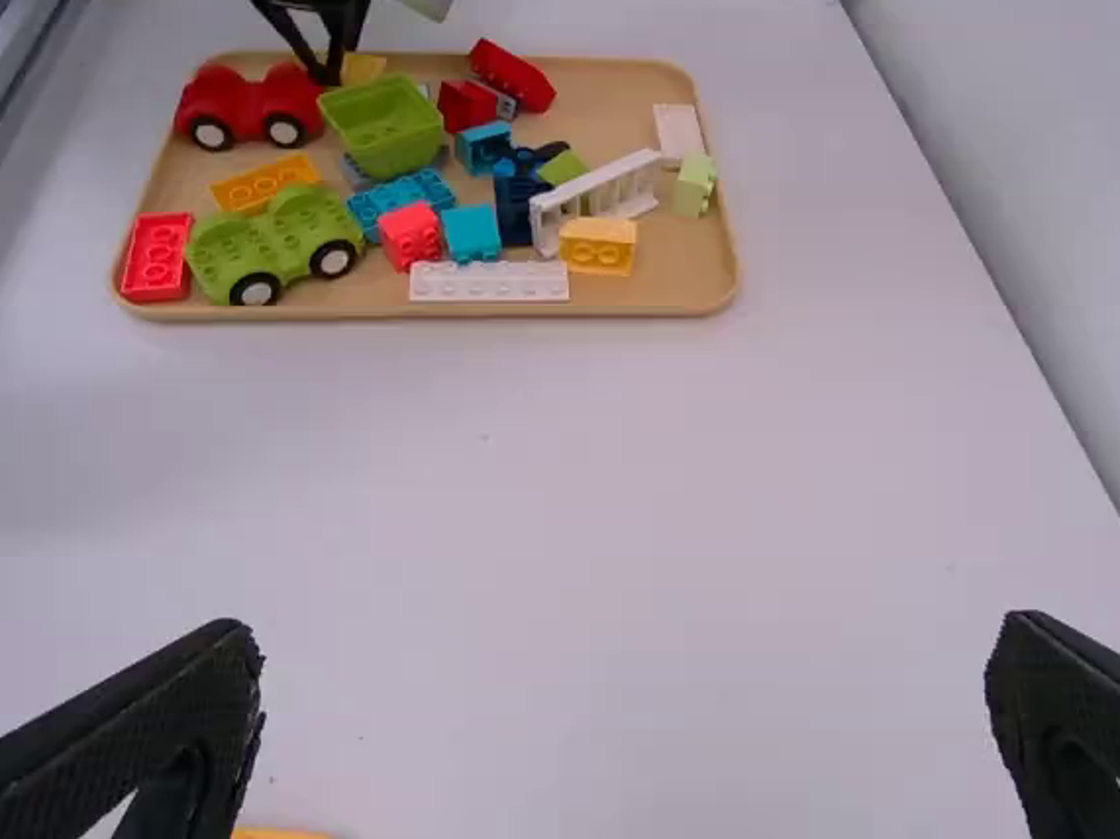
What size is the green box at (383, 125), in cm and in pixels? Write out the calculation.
Actual size ≈ 6.5 cm
Opposite edges: (343, 145), (431, 102)
Size in pixels = sqrt((431 - 343)^2 + (145 - 102)^2) = 98 px
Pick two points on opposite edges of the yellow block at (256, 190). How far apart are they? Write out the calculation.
Actual size ≈ 6.3 cm
Opposite edges: (218, 204), (316, 169)
Size in pixels = sqrt((316 - 218)^2 + (204 - 169)^2) = 104 px
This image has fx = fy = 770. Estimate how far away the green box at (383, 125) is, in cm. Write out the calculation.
Depth = focal length * actual size / size in pixels = 770 * 6.5 / 98 = 51.1 cm
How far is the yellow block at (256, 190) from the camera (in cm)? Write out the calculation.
Depth = focal length * actual size / size in pixels = 770 * 6.3 / 104 = 46.6 cm
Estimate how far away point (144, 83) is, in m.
0.575
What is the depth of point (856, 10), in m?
0.766
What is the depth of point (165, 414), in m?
0.410
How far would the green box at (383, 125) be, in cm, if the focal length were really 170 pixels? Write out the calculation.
Depth = focal length * actual size / size in pixels = 170 * 6.5 / 98 = 11.3 cm
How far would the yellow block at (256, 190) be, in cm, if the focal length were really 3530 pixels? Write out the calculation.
Depth = focal length * actual size / size in pixels = 3530 * 6.3 / 104 = 213.8 cm
